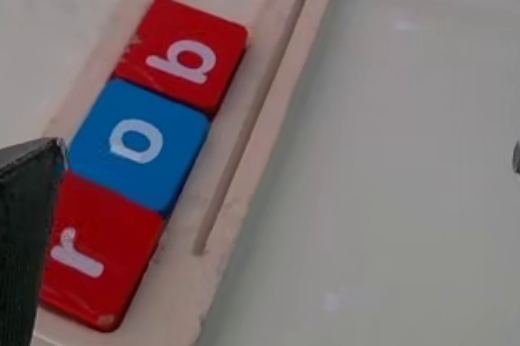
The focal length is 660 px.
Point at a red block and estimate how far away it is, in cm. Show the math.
Location: (183, 55)
Edge pixels: (135, 33), (232, 73)
Apparent span = √((232 − 135)² + (73 − 33)²) = 105 px
Physical span ≈ 3.2 cm
Depth = focal length × physical span ÷ apparent span = 660 × 3.2 ÷ 105 = 20.1 cm
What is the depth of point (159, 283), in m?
0.168
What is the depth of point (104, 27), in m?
0.210
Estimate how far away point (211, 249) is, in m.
0.174
